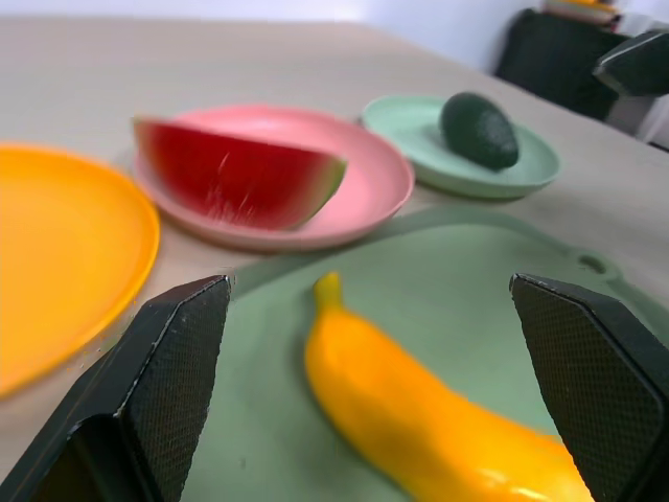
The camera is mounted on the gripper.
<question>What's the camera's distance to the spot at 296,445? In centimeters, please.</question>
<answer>16.0 centimeters</answer>
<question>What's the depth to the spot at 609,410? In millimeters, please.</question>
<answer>66 millimeters</answer>
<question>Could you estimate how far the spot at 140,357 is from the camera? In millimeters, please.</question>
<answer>63 millimeters</answer>
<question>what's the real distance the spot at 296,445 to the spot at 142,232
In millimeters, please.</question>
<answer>147 millimeters</answer>
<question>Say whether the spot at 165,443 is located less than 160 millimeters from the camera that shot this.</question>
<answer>Yes</answer>
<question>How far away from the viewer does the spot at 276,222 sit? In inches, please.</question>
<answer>10.0 inches</answer>
